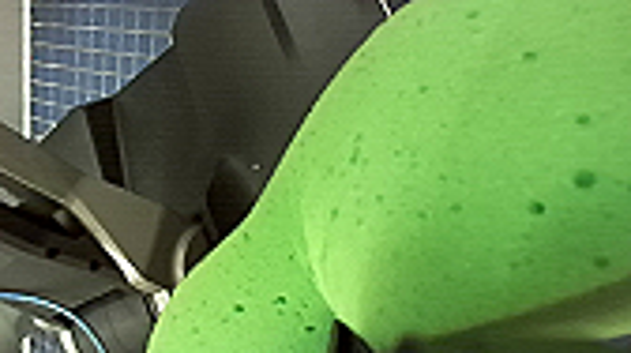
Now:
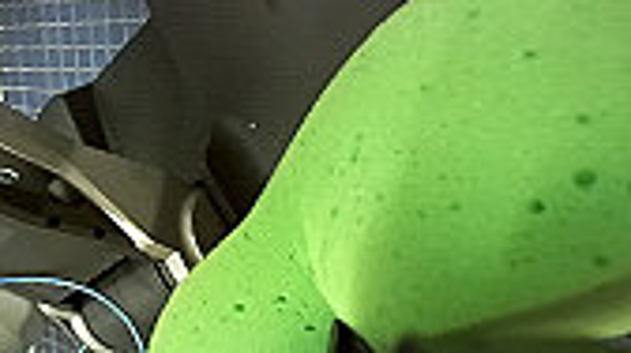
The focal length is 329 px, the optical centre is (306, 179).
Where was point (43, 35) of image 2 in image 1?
[76, 38]
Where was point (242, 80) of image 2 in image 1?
[250, 120]
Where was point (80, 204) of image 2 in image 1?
[79, 236]
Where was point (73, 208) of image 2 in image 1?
[71, 239]
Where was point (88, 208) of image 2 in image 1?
[86, 240]
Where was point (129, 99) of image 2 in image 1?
[145, 118]
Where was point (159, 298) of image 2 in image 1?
[144, 328]
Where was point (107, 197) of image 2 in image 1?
[106, 230]
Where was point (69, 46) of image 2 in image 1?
[99, 50]
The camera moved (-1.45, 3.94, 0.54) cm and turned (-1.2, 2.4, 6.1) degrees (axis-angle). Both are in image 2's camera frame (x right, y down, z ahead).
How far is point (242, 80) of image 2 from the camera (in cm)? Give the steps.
In image 1: (250, 120)
Lens distortion: small
Corrected for the turn = (250, 120) rotated by (1.2, -2.4, -6.1) degrees = (229, 119)
Disparity in y = 119 − 80 = 39 px
Pixels from centre = 119 − 179 = -60 px
Depth = (focal length × move down − pixels from centre × move ahead) / disparity = (329 × 3.94 − (-60) × 0.54) / 39 = (1296.26 − (-32.4)) / 39 = 1328.66 / 39 = 34.1 cm
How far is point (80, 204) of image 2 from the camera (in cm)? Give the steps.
In image 1: (79, 236)
Lens distortion: small
Corrected for the turn = (79, 236) rotated by (1.2, -2.4, -6.1) degrees = (66, 256)
Disparity in y = 256 − 204 = 52 px
Pixels from centre = 256 − 179 = 77 px
Depth = (focal length × move down − pixels from centre × move ahead) / disparity = (329 × 3.94 − 77 × 0.54) / 52 = (1296.26 − 41.58) / 52 = 1254.68 / 52 = 24.1 cm
